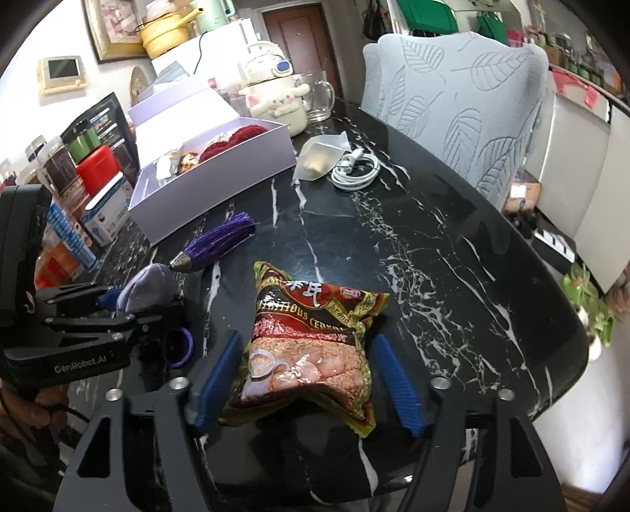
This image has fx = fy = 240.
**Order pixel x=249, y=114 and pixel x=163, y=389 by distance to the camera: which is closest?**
pixel x=163, y=389

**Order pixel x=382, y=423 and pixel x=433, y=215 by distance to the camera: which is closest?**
pixel x=382, y=423

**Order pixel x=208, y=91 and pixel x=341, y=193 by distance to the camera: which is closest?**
pixel x=341, y=193

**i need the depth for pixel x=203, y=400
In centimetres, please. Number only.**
6.5

